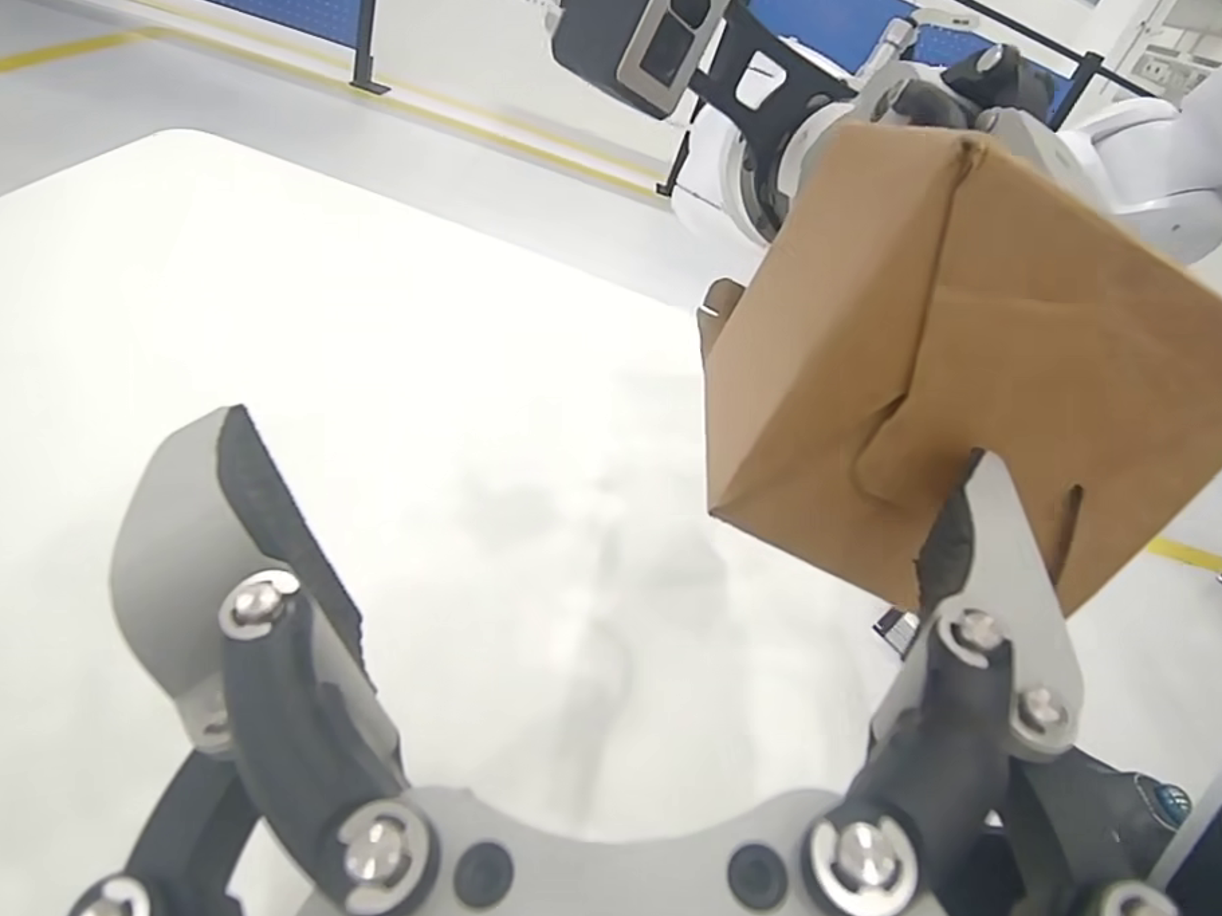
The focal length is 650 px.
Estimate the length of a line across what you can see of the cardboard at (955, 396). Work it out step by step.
Physical size ≈ 9.9 cm
Edges: (762, 264), (1155, 533)
Size in pixels = √((1155 − 762)² + (533 − 264)²) = 476 px
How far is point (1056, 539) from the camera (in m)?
0.128
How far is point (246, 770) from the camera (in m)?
0.063
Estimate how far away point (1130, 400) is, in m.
0.114
